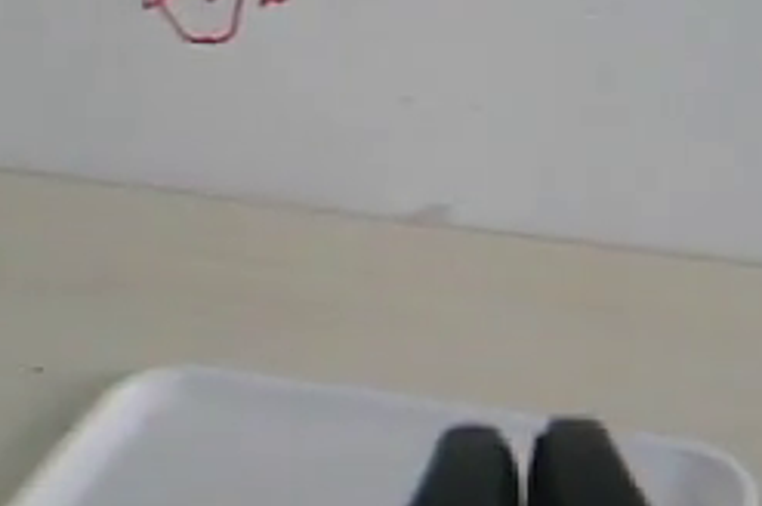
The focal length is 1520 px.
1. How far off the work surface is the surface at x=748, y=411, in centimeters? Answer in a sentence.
It's 0.0 cm up.
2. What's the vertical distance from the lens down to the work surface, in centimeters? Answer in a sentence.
It's 36.7 cm up.
